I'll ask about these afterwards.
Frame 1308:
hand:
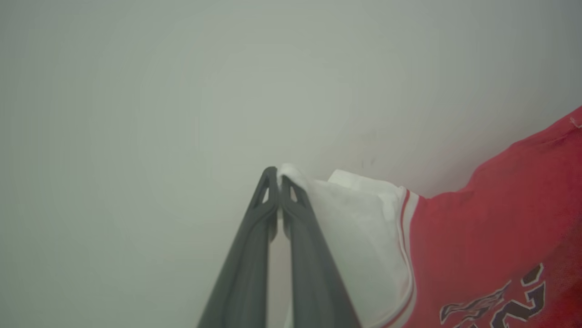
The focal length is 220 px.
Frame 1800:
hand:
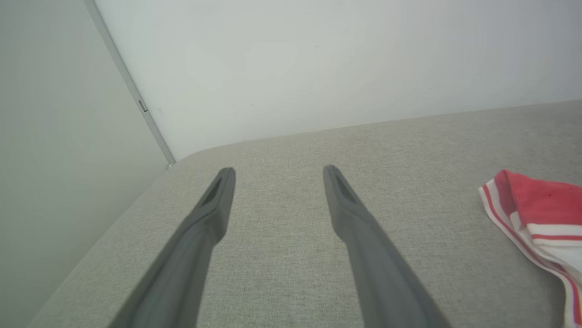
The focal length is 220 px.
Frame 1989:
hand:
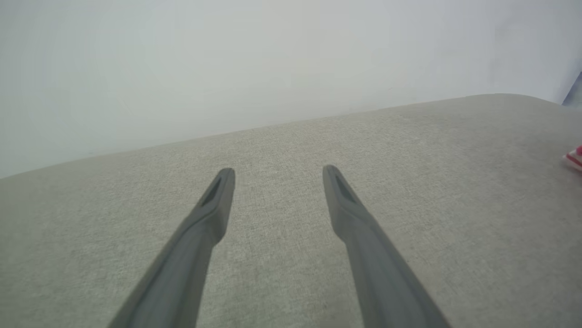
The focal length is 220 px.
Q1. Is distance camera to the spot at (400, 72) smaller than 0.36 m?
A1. No

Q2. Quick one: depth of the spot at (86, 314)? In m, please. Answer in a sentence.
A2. That's 0.136 m.

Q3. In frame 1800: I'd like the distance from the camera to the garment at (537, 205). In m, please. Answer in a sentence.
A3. Its depth is about 0.168 m.

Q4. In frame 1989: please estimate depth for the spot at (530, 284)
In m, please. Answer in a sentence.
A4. That's 0.139 m.

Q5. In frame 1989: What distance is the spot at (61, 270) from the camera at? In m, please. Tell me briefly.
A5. 0.163 m.

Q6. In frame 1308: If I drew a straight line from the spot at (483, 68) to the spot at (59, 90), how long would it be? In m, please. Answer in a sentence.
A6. My estimate is 0.455 m.

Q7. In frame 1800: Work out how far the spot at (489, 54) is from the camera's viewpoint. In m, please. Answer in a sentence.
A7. The spot at (489, 54) sits about 0.529 m away.

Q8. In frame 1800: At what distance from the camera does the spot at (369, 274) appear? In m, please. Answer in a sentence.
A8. It's about 0.061 m away.

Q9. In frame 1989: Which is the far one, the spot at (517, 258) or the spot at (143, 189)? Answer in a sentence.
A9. The spot at (143, 189) is the more distant one.

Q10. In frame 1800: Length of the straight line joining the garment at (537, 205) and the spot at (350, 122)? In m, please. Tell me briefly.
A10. 0.515 m or so.

